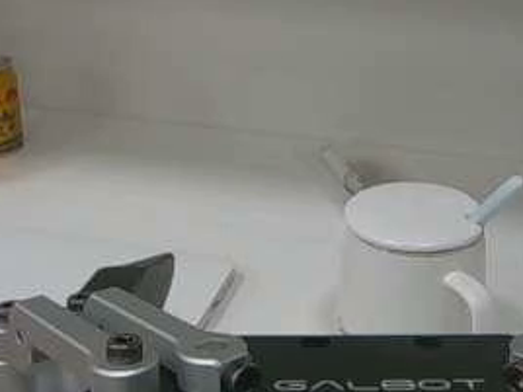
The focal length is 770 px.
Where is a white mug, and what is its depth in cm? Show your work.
Position in the image: (414, 252)
Edge pixels: (342, 259), (484, 259)
Span in pixels = 484 - 342 = 142 px
Actual span ≈ 8.2 cm
Distance = focal length × actual span / span in pixels = 770 × 8.2 / 142 = 44.5 cm
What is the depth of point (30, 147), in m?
0.772
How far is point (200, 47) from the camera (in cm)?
80.7
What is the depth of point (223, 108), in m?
0.821
